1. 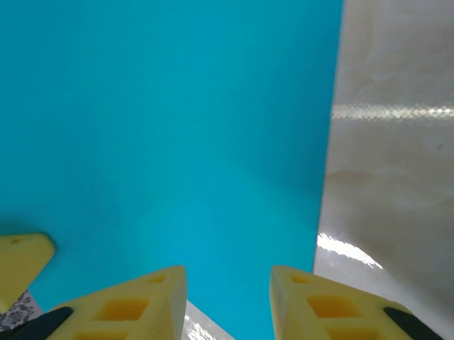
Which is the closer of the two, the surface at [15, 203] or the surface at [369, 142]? The surface at [369, 142]
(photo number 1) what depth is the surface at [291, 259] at Roughly 4.8 inches
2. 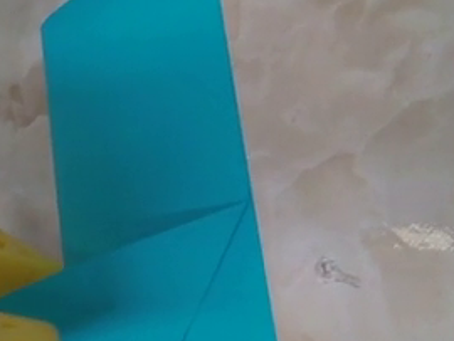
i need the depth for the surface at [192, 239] Roughly 8.2 inches
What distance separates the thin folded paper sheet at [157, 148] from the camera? Roughly 8.8 inches
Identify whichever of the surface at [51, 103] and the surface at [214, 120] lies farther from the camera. The surface at [51, 103]
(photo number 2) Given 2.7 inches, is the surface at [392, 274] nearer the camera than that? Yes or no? No
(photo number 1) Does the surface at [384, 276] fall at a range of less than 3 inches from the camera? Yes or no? No
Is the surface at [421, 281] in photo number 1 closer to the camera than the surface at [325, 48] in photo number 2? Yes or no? Yes
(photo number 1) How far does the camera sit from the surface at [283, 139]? Roughly 4.4 inches
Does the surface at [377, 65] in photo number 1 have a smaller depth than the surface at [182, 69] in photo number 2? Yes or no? Yes
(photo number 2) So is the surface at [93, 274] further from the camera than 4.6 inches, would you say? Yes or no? Yes
